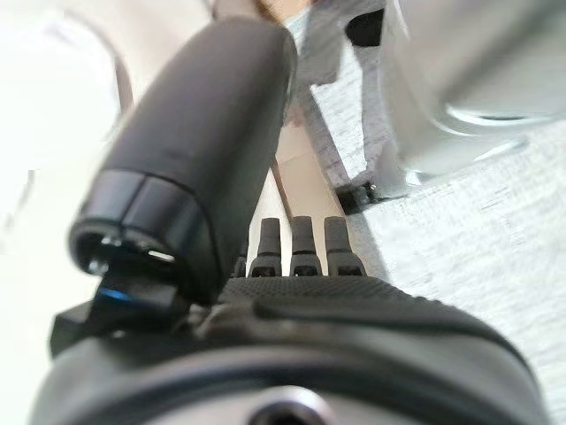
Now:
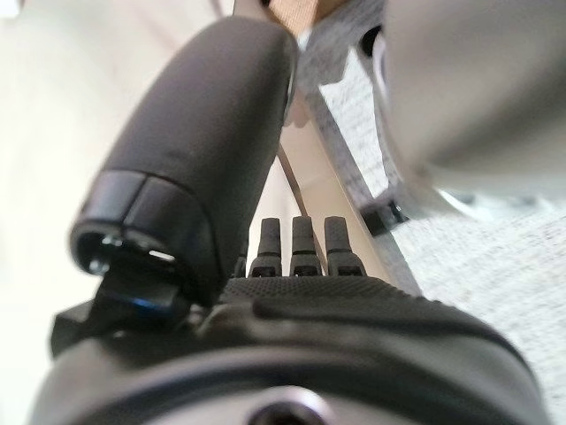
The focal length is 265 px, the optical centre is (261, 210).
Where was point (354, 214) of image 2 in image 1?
[327, 192]
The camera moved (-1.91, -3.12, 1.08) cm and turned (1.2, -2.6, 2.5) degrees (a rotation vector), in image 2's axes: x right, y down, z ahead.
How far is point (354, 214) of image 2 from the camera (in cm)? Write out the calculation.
Same point in image 1: (327, 192)
Lens distortion: small
Without the rotation = (327, 192) rotated by (-1.2, 2.6, -2.5) degrees = (339, 194)
Disparity in y = 194 - 214 = -20 px
Pixels from centre = 194 - 210 = -16 px
Depth = (focal length * move down - pixels from centre * move ahead) / disparity = (265 * (-3.12) - (-16) * 1.08) / (-20) = (-826.8 - (-17.28)) / (-20) = -809.52 / (-20) = 40.5 cm
